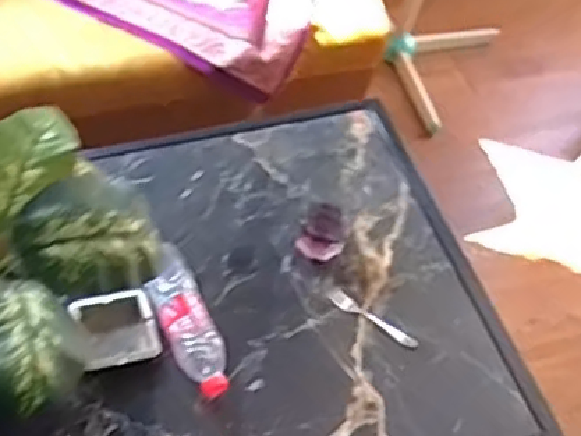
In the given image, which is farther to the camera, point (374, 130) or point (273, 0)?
point (273, 0)

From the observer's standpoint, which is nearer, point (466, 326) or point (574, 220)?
point (466, 326)

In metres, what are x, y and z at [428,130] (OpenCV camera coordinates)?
(0.338, -0.212, 2.096)

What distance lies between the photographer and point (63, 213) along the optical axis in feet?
2.62

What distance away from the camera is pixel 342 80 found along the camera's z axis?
168.5cm

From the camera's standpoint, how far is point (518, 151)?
2139mm

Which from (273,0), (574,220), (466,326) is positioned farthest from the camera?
(574,220)

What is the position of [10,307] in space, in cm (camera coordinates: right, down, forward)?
(-26.8, 8.4, 73.0)

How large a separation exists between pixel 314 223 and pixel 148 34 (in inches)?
22.71

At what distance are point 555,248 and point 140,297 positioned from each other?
3.986 ft

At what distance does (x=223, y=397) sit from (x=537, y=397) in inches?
16.63

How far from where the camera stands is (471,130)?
2.15 metres

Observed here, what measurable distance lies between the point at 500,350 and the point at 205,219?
0.46m

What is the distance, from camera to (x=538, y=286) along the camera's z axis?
1855mm

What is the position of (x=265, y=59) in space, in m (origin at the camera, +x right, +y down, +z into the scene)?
(-0.052, -0.296, 1.557)

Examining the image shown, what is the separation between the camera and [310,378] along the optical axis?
1066 mm

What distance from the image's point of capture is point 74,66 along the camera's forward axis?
145.6 cm

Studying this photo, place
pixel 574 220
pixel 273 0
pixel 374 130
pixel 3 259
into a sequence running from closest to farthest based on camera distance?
pixel 3 259 → pixel 374 130 → pixel 273 0 → pixel 574 220

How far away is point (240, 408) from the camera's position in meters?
1.02

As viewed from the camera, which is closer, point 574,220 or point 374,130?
point 374,130

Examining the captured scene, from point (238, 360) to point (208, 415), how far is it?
90mm

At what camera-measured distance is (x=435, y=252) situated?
1.22m

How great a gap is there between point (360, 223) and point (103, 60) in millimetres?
586
